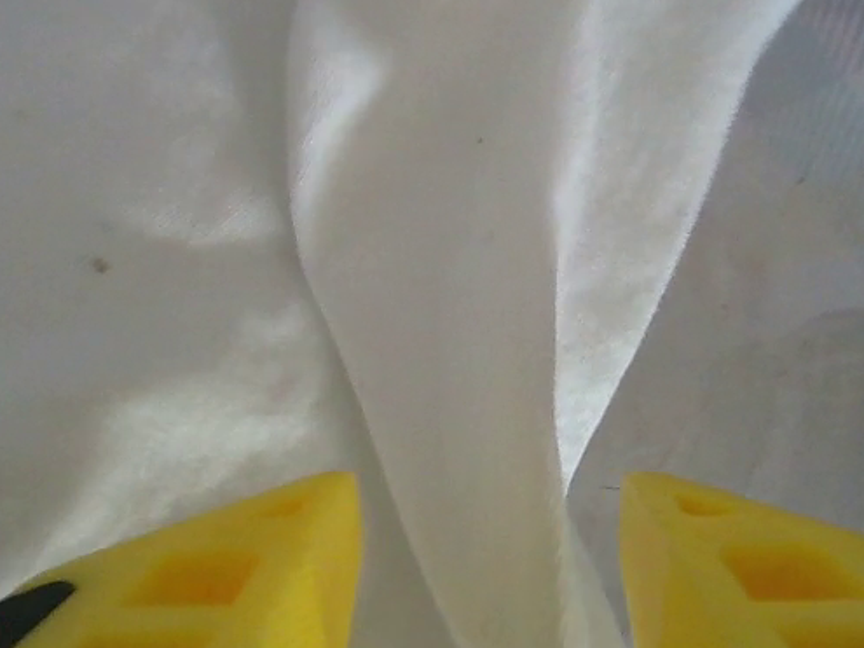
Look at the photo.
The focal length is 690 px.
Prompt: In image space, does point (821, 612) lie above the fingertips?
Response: no

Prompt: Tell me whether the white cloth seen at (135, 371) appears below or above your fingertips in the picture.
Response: above

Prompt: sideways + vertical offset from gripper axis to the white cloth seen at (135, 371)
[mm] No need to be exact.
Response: 52 mm to the left, then 13 mm up

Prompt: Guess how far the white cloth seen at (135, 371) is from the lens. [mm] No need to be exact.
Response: 99 mm

